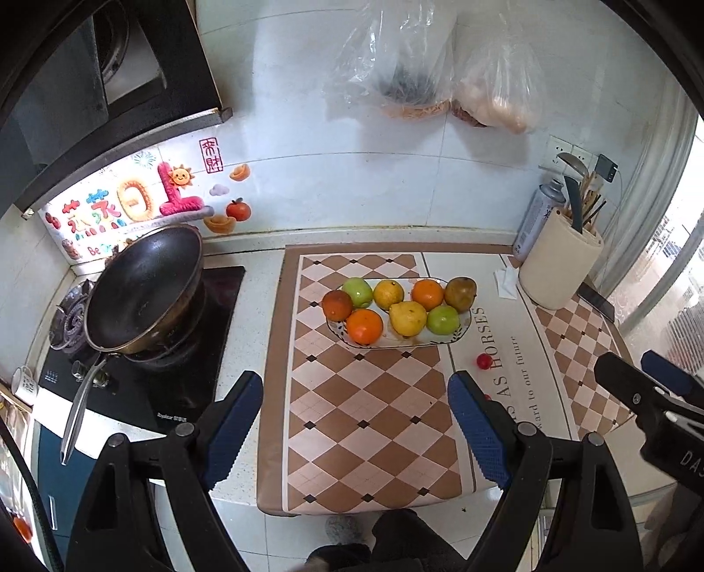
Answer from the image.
Measured from the camera, point (267, 221) is 60 centimeters away.
Between point (502, 345) and point (521, 451), the one lying at greater depth is point (502, 345).
The real-world distance between point (198, 357) and point (311, 481) is approximately 31 centimeters.
Point (198, 357) is more remote from the camera than point (311, 481) by 12 centimeters.
